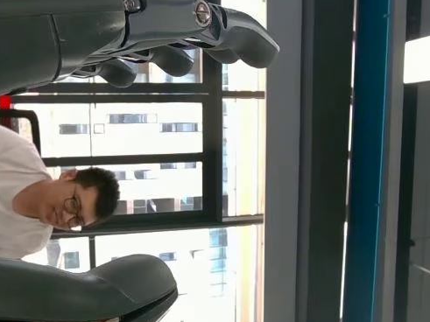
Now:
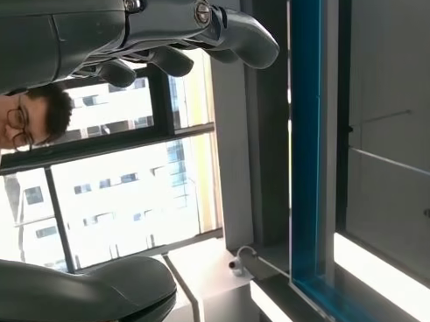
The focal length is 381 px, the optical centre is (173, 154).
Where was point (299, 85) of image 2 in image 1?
[357, 188]
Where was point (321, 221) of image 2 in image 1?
out of view
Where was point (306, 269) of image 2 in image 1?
out of view
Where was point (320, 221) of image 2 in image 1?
out of view
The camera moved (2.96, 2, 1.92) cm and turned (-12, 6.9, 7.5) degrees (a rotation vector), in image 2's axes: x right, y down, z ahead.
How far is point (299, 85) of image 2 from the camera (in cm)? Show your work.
Same point in image 1: (357, 188)
Lens distortion: small
With the camera's turn undone = (357, 188) rotated by (12, -6.9, -7.5) degrees = (302, 88)
Parallax in x = 302 - 299 = 3 px, too small to triangulate
Depth by eye ~ 180.9 cm
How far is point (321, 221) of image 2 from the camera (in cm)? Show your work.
Same point in image 1: out of view, so can't triangulate
Depth by eye ~ 197.8 cm
